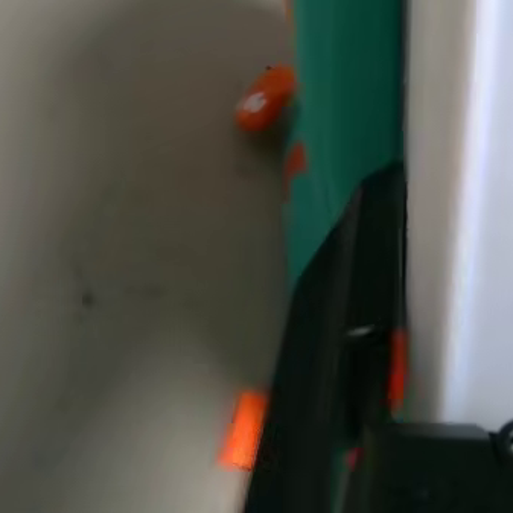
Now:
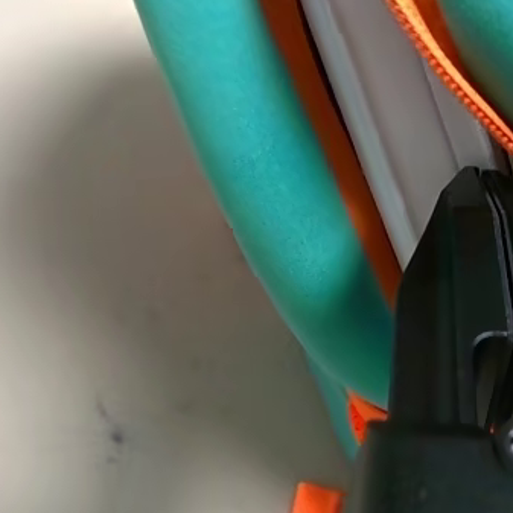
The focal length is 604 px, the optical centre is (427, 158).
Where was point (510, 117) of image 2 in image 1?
moved
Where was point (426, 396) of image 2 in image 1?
on the gripper
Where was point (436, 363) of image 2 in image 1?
on the gripper
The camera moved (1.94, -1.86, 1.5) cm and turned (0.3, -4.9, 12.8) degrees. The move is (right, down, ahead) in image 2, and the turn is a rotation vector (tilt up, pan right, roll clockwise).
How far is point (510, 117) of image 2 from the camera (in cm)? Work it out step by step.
In image 1: it moved, so can't triangulate
Depth by eye ≈ 10.4 cm
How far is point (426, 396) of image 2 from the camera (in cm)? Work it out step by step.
In image 1: it moves with the camera, so can't triangulate
Depth by eye ≈ 7.2 cm
